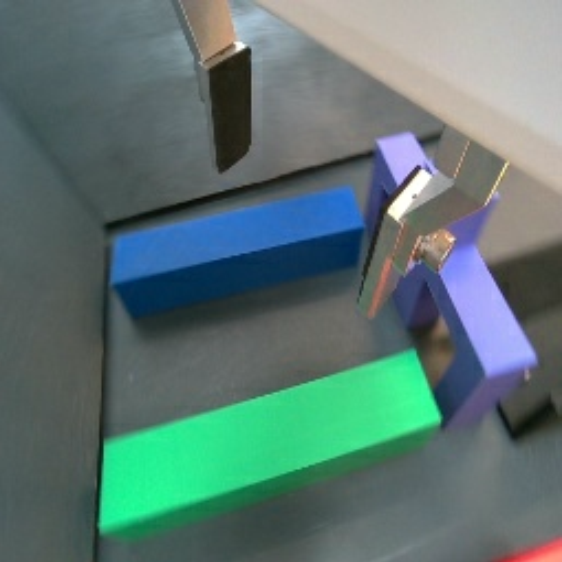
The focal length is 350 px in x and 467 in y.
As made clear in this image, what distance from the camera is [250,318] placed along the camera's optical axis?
283 millimetres

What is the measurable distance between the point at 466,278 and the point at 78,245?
30.0cm

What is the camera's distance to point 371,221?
1.013 ft

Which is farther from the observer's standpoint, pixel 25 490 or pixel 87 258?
pixel 87 258

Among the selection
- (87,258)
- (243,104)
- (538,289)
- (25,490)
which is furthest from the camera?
(87,258)

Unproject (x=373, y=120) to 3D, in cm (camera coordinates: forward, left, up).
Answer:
(35.5, -9.5, 12.3)

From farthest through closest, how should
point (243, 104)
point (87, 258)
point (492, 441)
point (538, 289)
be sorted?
point (87, 258)
point (538, 289)
point (492, 441)
point (243, 104)

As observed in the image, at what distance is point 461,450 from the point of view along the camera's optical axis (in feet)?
0.757

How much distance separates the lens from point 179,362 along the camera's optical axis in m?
0.267

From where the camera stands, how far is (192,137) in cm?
33.1

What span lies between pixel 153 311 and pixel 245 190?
0.130m

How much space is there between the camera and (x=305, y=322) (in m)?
0.280

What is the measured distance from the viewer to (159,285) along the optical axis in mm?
270

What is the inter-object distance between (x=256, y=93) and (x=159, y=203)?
0.124 m

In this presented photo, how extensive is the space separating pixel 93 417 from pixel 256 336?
12.5 centimetres

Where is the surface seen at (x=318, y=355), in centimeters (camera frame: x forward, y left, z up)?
(26.6, -2.9, -4.3)

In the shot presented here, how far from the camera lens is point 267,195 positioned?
346 mm

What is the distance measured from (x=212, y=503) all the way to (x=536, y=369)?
233 millimetres

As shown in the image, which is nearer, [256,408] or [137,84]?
[256,408]

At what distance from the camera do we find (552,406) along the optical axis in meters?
0.199

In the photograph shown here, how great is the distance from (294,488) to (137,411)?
0.398 feet

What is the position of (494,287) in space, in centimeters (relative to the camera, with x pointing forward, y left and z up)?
(20.7, -12.7, -0.3)

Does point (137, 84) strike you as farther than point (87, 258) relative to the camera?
Yes
